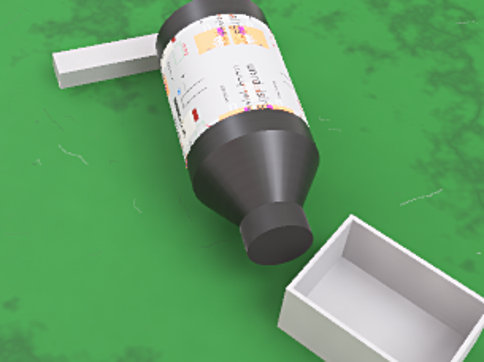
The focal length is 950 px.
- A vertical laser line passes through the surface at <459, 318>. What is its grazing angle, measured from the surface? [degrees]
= 0
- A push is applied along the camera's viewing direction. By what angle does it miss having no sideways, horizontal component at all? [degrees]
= 39
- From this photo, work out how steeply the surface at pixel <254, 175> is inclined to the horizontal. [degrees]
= 38
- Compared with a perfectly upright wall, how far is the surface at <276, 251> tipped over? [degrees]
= 0
